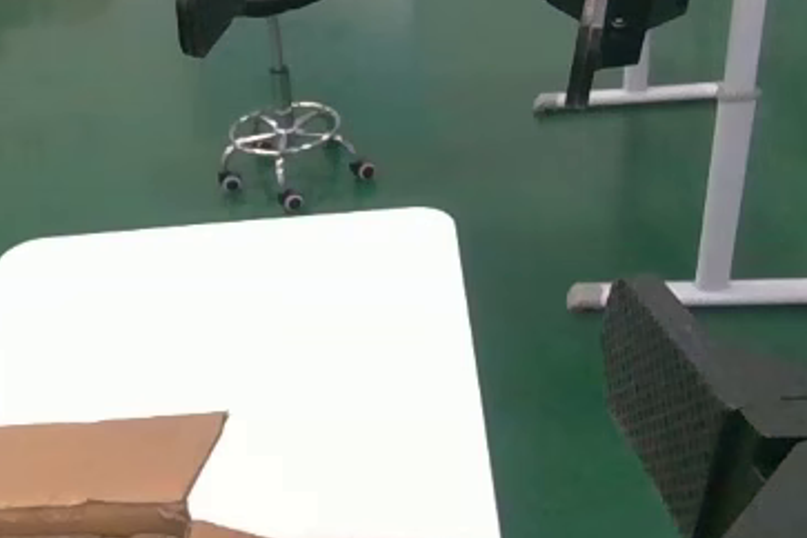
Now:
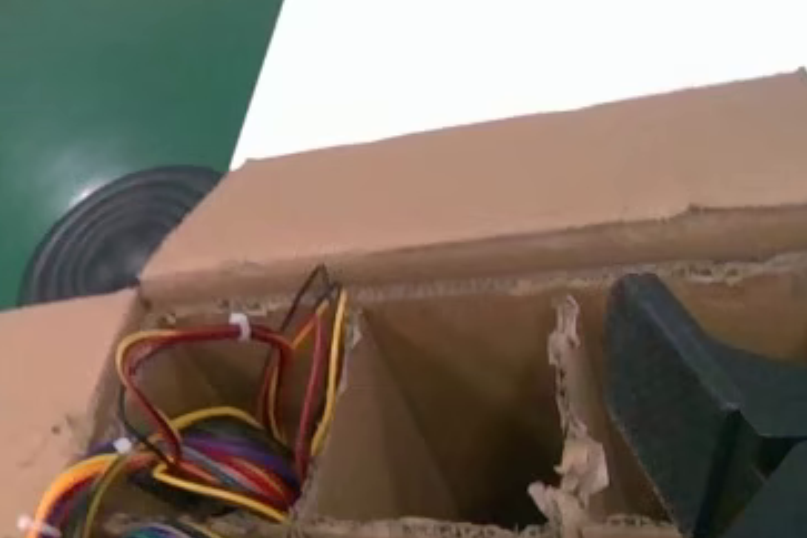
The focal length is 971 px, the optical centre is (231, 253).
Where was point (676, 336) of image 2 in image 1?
on the gripper
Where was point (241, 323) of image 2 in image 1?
out of view
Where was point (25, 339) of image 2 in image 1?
out of view
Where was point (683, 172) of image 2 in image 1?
[101, 476]
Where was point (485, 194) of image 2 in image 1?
out of view
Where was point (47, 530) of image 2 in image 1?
out of view
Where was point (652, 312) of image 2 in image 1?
on the gripper
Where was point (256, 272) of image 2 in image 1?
out of view
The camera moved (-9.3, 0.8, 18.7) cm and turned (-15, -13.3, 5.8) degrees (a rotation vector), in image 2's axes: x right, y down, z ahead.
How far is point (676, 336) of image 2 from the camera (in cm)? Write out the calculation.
Same point in image 1: it moves with the camera, so can't triangulate
Depth by eye ≈ 13.2 cm
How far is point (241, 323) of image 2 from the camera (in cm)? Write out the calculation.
Same point in image 1: out of view, so can't triangulate
Depth by eye ≈ 36.7 cm
